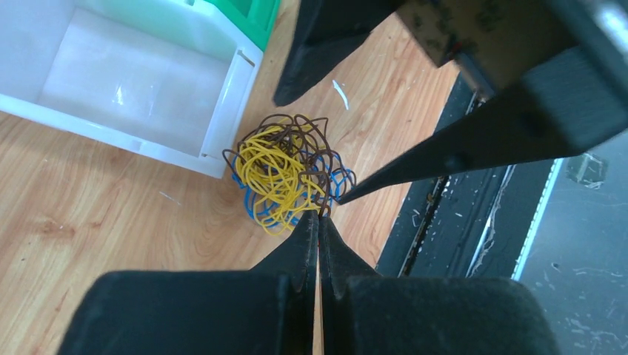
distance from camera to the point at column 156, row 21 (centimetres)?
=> 26.4 cm
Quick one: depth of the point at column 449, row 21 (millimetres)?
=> 115 mm
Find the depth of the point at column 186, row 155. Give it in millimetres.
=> 242 mm
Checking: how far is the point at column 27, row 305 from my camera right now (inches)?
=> 10.5 in
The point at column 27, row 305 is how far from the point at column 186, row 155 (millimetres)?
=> 194 mm
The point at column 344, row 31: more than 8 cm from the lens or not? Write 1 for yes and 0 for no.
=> 1
